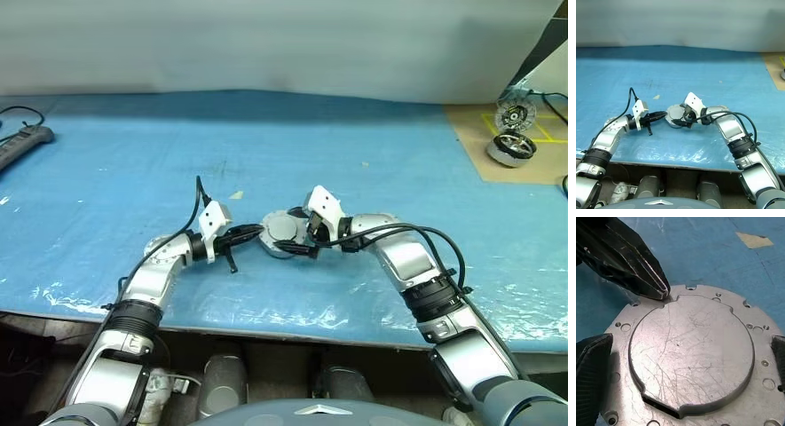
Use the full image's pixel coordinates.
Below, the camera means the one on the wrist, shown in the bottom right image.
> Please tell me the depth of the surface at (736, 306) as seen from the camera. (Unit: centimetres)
~11.5 cm
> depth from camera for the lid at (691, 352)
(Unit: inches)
~3.7 in
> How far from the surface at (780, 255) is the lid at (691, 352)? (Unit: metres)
~0.154 m
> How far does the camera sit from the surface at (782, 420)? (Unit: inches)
~3.3 in
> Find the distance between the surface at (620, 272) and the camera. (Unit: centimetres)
~12.0 cm
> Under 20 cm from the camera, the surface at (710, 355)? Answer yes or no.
Yes
